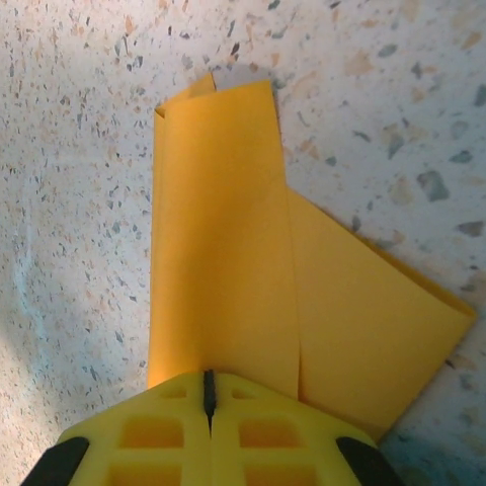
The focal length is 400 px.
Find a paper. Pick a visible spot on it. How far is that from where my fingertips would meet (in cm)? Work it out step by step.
Where the fingertips would meet: pixel (211, 394), depth ≈ 9.3 cm
Paper: pixel (268, 294), depth ≈ 7.8 cm
Forward = object depth − fingertip depth = 7.8 − 9.3 = -1.5 cm
Right of the fingertips ≈ 1.1 cm
Down from the fingertips ≈ -2.5 cm
Straight-line distance = √(forward² + right² + down²) = √((-1.5)² + 1.1² + (-2.5)²) = 3.1 cm
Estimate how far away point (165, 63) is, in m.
0.09
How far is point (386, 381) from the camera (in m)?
0.07
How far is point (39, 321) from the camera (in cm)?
17.1
